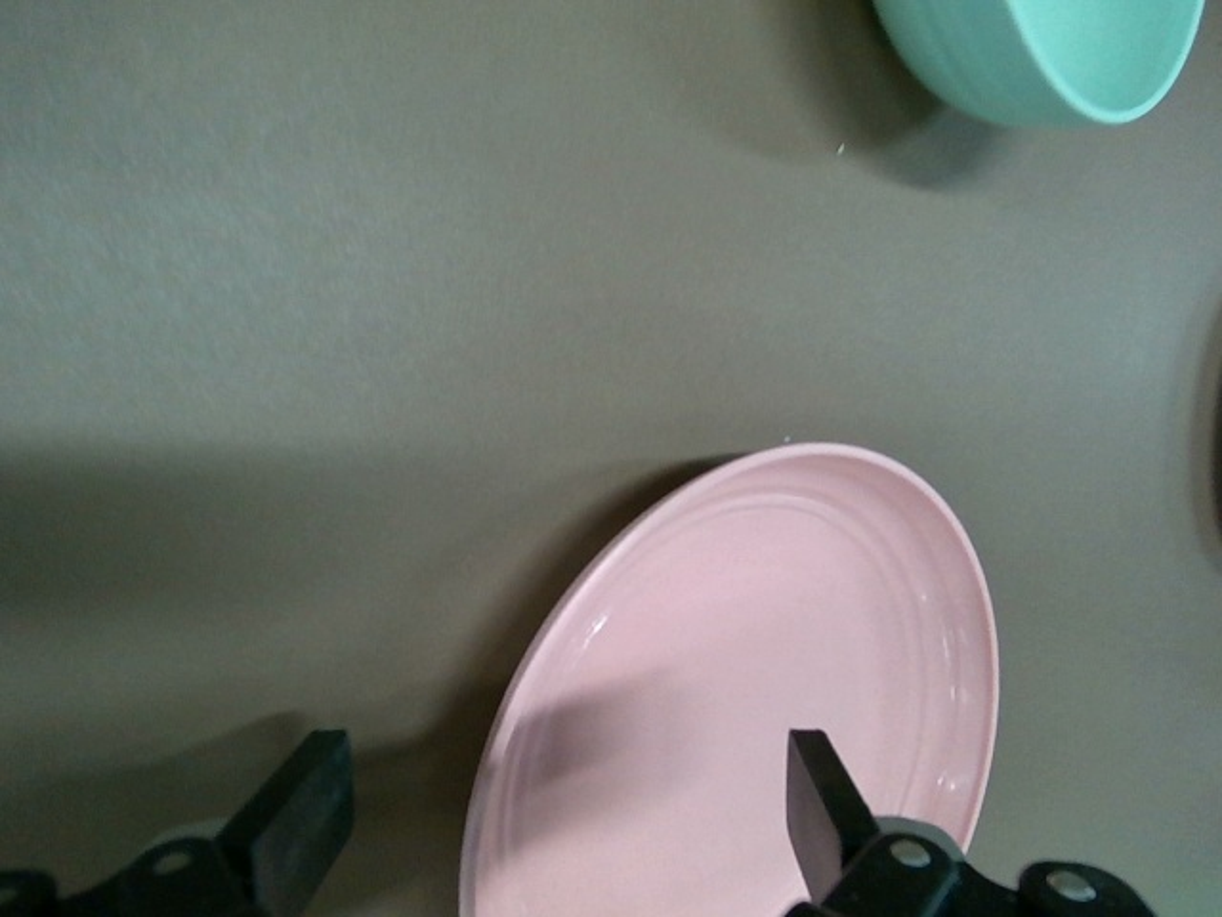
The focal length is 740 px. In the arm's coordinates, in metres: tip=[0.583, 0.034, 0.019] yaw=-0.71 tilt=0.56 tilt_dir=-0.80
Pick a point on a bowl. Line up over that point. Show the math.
Bowl: at (1012, 62)
Going straight down, the gripper lands at: (536, 716)
Error right in the image ≈ 0.123 m
Error up in the image ≈ 0.160 m
Image right, in the arm's axes = (cos(yaw), sin(yaw)) = (cos(-0.71), sin(-0.71)) = (0.758, -0.652)
Image up, in the arm's axes = (-sin(yaw), cos(yaw)) = (0.652, 0.758)
Move = error right × image right + error up × image up = 0.123 × (0.758, -0.652) + 0.160 × (0.652, 0.758) = (0.198, 0.041) m
Target = tip + move = (0.583, 0.034) + (0.198, 0.041) = (0.781, 0.075) m
Length of the move = √(0.198² + 0.041²) = 0.202 m
Lined up already (within 0.02 m)? 0.202 ≥ 0.02, so no
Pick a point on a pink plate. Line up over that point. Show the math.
Pink plate: at (799, 591)
Going straight down, the gripper lands at: (536, 716)
Error right in the image ≈ 0.093 m
Error up in the image ≈ 0.013 m
Image right, in the arm's axes = (cos(yaw), sin(yaw)) = (cos(-0.71), sin(-0.71)) = (0.758, -0.652)
Image up, in the arm's axes = (-sin(yaw), cos(yaw)) = (0.652, 0.758)
Move = error right × image right + error up × image up = 0.093 × (0.758, -0.652) + 0.013 × (0.652, 0.758) = (0.079, -0.051) m
Target = tip + move = (0.583, 0.034) + (0.079, -0.051) = (0.662, -0.017) m
Length of the move = √(0.079² + (-0.051)²) = 0.094 m
Lined up already (within 0.02 m)? 0.094 ≥ 0.02, so no
